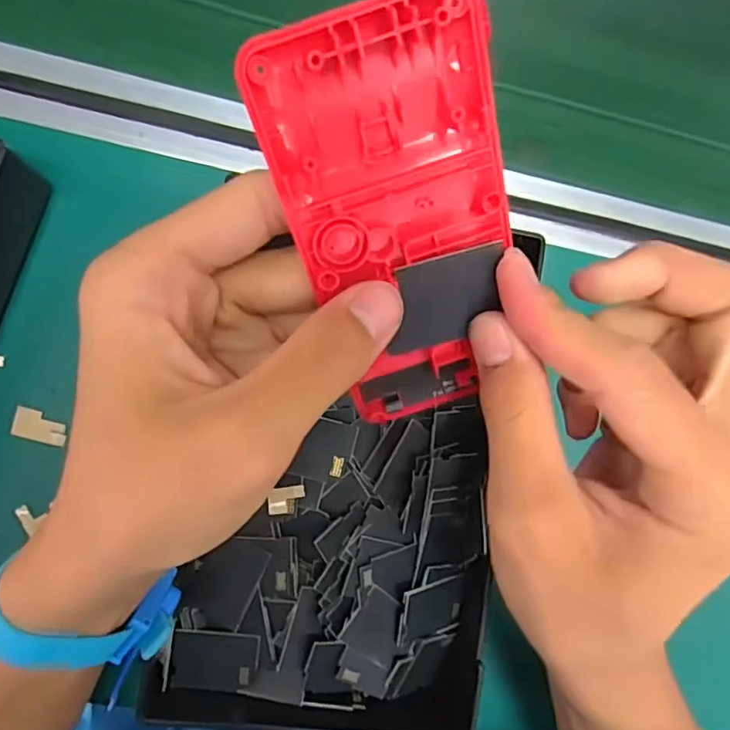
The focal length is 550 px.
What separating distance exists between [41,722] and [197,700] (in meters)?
0.076

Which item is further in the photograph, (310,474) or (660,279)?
(310,474)

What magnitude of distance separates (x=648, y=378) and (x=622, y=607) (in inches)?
2.65

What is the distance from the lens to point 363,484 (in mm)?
279

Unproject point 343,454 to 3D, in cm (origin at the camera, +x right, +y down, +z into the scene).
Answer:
(-1.1, 4.4, 27.3)

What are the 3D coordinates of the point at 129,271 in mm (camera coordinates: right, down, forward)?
(-62, -25, 144)

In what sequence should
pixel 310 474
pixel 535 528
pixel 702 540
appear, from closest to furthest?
pixel 702 540
pixel 535 528
pixel 310 474

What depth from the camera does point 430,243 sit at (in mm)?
165

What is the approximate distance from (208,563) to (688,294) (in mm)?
237

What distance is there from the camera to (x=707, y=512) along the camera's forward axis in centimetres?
14.2

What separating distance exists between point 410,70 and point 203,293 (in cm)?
8.3

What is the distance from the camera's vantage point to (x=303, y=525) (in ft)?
0.923

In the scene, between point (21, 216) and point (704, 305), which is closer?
point (704, 305)

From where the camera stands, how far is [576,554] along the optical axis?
0.161 meters

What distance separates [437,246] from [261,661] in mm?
224

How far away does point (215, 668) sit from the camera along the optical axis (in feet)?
0.900

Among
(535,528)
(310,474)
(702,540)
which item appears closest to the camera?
(702,540)

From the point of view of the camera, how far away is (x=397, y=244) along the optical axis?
16.1cm

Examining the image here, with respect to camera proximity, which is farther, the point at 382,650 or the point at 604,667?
the point at 382,650

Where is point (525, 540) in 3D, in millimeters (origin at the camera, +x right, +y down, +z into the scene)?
(48, 52, 166)

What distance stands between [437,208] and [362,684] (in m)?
0.239

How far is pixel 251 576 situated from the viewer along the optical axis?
0.272 meters

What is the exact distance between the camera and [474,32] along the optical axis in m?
0.137
